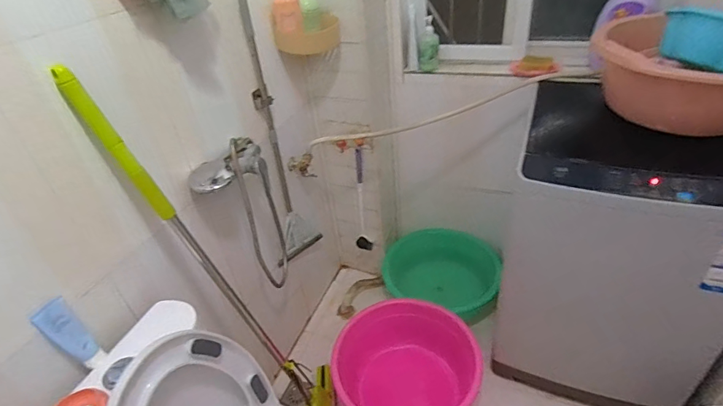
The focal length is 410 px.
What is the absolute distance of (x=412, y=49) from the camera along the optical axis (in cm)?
152.0

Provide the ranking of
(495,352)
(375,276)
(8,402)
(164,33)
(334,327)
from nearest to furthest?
(8,402)
(164,33)
(495,352)
(334,327)
(375,276)

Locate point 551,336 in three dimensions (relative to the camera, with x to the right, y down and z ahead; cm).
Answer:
(57.6, 40.5, 124.4)

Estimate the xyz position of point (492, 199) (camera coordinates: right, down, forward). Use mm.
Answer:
(531, -16, 1662)

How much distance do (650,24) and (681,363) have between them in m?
0.912

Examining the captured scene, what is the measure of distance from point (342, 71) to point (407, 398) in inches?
48.97

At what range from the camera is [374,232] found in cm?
176.2

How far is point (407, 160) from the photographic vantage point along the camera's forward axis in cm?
177.5

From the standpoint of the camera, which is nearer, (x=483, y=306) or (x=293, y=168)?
(x=293, y=168)

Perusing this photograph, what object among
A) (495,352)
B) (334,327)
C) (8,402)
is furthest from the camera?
(334,327)

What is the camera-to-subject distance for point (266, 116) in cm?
125.1

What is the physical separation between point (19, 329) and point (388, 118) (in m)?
1.264

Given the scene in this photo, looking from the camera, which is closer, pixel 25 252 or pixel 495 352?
pixel 25 252

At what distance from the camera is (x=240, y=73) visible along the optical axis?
114.1 centimetres

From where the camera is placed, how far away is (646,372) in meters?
1.172

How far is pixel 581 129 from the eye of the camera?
107.7 centimetres

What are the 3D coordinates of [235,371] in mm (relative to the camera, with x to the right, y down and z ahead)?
(-277, 370, 902)

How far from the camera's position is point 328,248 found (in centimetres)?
186.9

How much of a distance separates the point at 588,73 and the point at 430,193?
0.750 meters

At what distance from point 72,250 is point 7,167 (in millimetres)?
183

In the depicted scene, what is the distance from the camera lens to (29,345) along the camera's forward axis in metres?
0.734

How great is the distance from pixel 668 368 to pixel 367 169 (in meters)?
1.112

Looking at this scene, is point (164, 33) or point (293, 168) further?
point (293, 168)
